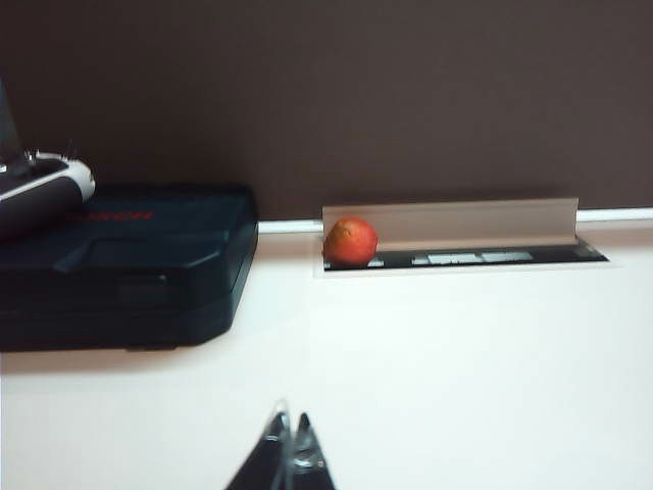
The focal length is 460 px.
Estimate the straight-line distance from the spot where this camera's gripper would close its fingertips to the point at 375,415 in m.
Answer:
0.292

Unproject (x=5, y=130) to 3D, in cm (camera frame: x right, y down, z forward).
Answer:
(-45.7, -16.1, 64.3)

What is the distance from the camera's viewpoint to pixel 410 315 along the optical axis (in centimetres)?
49.8

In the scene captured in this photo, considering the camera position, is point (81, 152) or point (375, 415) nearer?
point (375, 415)

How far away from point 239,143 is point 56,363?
1.178ft

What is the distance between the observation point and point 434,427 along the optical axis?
1.164 feet

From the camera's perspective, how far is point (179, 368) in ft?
1.415

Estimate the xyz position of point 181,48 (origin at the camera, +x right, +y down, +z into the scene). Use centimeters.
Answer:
(-19.9, -25.6, 60.3)

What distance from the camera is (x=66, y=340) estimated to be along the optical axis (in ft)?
1.491

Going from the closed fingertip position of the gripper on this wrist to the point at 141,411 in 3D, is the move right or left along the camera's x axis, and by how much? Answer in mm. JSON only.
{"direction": "left", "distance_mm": 149}

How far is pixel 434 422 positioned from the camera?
359mm

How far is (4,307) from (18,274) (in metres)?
0.041

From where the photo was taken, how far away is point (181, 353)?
452 mm

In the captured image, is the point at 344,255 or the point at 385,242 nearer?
the point at 344,255

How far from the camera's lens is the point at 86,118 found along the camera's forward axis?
0.639m

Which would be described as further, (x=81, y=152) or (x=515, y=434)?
(x=81, y=152)

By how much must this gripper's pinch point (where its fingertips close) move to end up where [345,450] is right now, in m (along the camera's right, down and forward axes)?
(0.017, 0.111, 0.243)

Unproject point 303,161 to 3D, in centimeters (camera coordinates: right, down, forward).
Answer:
(-4.6, -12.2, 67.1)

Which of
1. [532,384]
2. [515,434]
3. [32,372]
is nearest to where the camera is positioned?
[515,434]

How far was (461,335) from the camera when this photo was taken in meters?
0.463

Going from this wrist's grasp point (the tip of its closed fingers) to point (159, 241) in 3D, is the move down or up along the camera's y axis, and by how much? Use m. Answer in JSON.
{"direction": "up", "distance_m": 0.043}

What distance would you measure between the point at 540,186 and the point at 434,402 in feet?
1.455

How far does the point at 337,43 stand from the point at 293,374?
424 millimetres

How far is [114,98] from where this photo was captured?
62.8 centimetres

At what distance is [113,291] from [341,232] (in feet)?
0.938

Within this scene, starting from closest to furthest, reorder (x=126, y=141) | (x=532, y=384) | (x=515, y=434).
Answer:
1. (x=515, y=434)
2. (x=532, y=384)
3. (x=126, y=141)

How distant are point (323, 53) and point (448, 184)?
0.257 metres
